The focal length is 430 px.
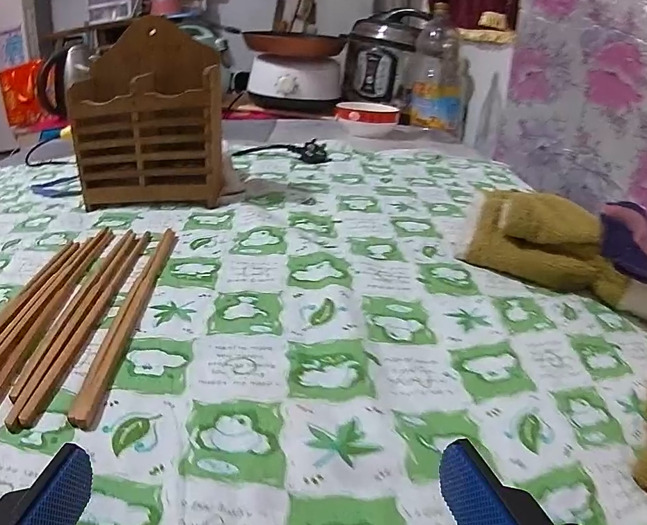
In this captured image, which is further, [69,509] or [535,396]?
[535,396]

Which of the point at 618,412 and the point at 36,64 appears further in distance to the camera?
the point at 36,64

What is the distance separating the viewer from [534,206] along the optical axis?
12.28 inches

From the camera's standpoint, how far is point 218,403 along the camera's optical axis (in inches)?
7.24

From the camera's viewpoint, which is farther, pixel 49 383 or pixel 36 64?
pixel 36 64

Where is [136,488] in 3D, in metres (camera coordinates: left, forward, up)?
(0.071, 0.137, -0.087)

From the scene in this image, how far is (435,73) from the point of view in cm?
80.7

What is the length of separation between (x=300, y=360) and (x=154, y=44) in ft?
1.180

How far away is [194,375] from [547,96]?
27.17 inches

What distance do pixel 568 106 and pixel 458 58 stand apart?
1.056 feet

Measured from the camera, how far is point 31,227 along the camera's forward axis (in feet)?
1.157

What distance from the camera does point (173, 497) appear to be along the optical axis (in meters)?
0.137

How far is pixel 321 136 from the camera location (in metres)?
0.771

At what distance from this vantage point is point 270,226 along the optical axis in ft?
1.168

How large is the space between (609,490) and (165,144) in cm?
42.7

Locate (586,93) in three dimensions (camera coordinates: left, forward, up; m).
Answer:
(-0.392, 0.513, 0.261)

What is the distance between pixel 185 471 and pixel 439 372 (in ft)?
0.454

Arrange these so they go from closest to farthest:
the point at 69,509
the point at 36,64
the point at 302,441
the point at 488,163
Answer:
the point at 69,509, the point at 302,441, the point at 488,163, the point at 36,64

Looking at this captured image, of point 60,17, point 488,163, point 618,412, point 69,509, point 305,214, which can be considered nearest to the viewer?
point 69,509

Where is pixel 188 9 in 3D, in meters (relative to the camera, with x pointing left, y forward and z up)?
(0.662, 1.954, 1.404)

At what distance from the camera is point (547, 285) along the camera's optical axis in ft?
1.034

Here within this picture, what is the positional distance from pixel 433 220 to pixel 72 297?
1.067 feet

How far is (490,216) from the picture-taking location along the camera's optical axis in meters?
0.337
